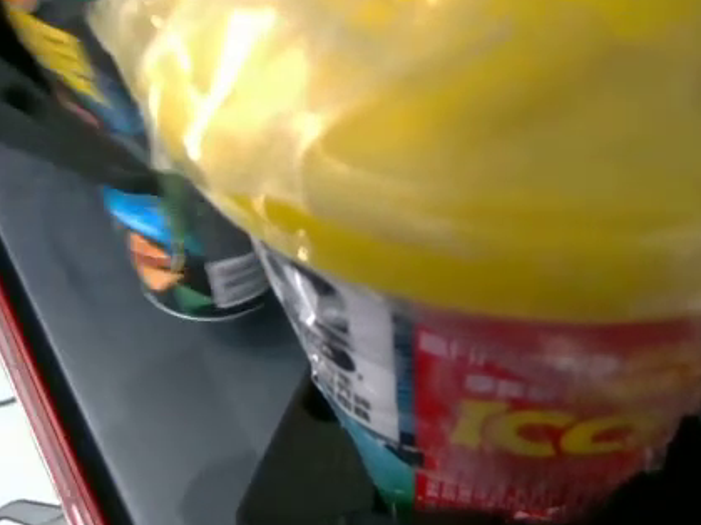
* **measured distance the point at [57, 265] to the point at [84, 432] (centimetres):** 9.1
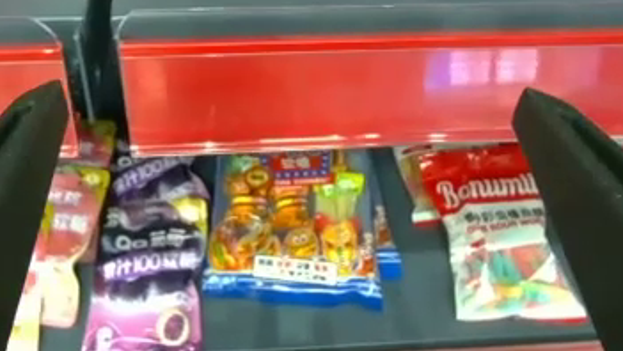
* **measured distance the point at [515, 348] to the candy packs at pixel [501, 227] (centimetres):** 10.8
